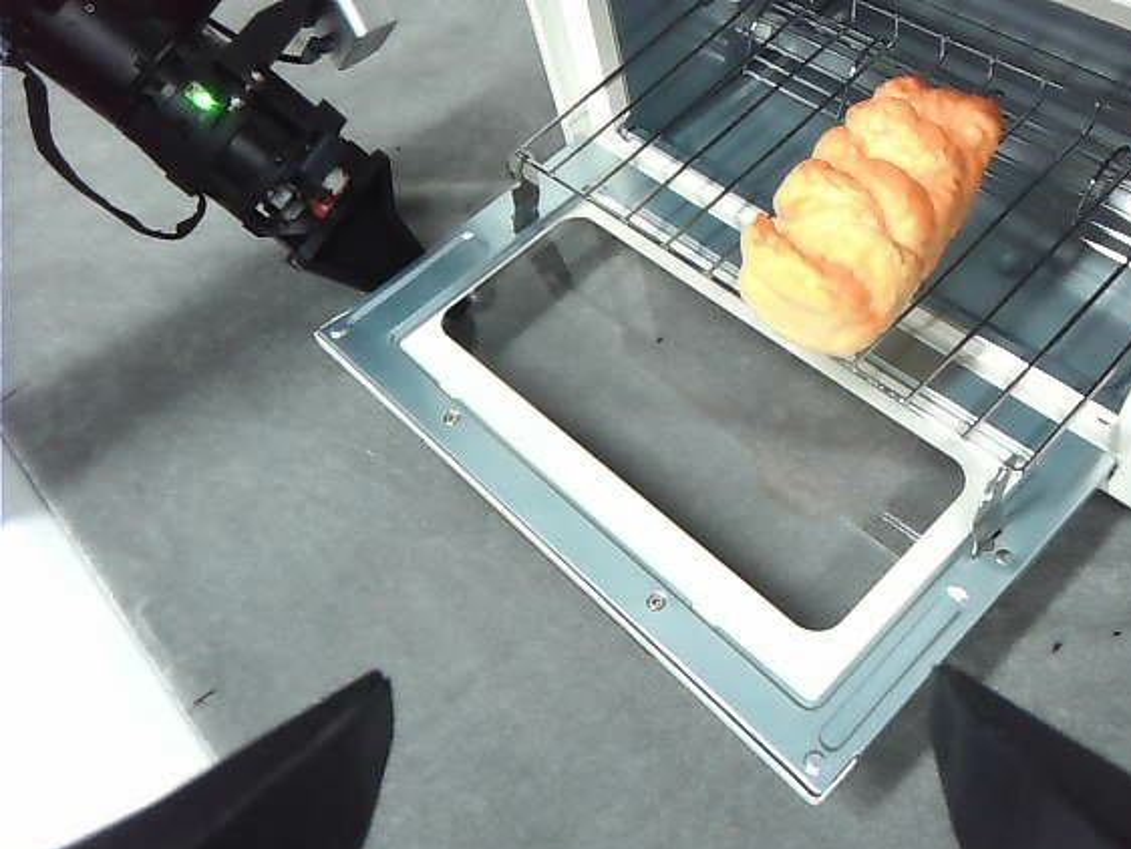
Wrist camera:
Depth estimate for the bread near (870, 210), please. 292 millimeters
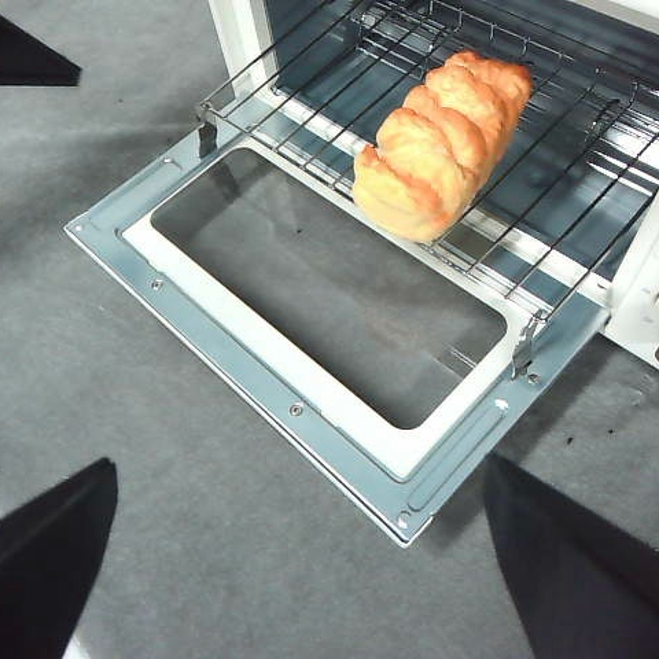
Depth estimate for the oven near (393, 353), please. 376 millimeters
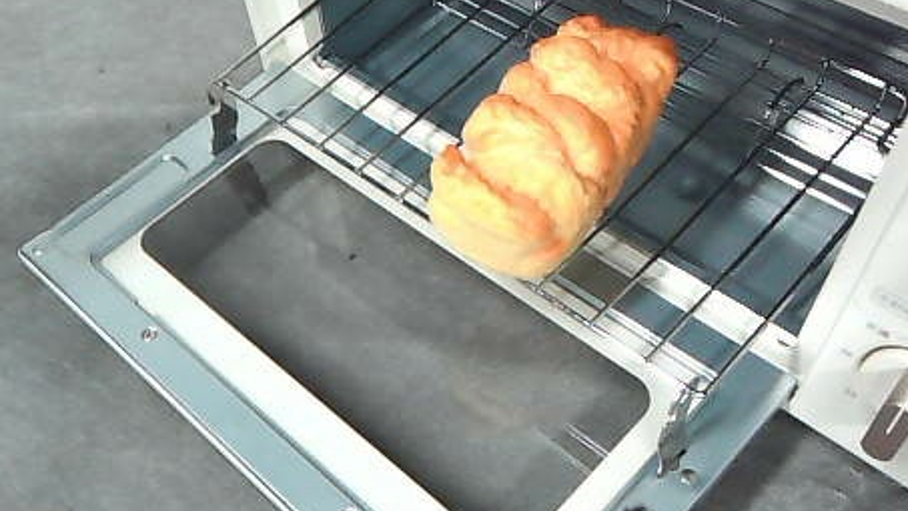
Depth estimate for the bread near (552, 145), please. 305 millimeters
